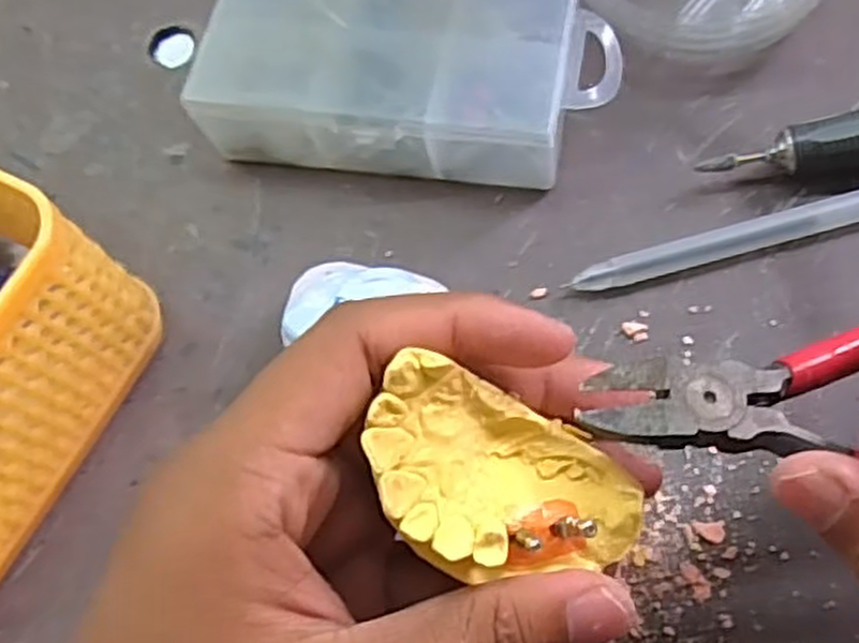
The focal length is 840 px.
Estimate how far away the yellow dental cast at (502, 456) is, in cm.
17.5
